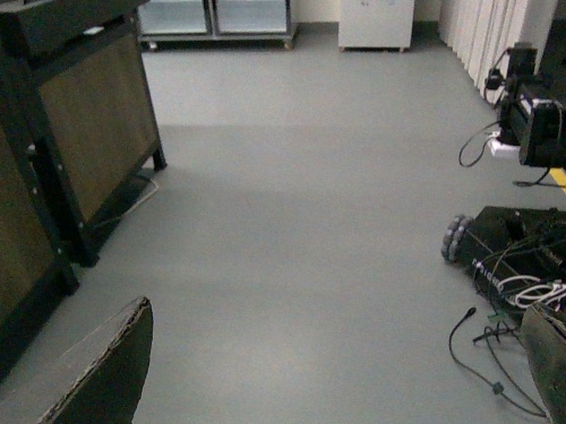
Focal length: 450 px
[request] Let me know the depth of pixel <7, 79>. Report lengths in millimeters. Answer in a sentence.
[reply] The depth is 1053 millimetres.
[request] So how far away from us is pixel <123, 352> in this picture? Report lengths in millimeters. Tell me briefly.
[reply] Looks like 85 millimetres.
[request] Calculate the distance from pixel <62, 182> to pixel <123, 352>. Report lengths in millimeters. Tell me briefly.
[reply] Roughly 1268 millimetres in a straight line.
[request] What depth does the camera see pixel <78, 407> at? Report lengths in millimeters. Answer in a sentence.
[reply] It's 72 millimetres away.
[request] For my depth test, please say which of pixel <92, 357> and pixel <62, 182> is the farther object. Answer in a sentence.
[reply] Pixel <62, 182>, it's more distant.
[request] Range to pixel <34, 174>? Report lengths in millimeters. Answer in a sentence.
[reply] Pixel <34, 174> sits about 1144 millimetres away.
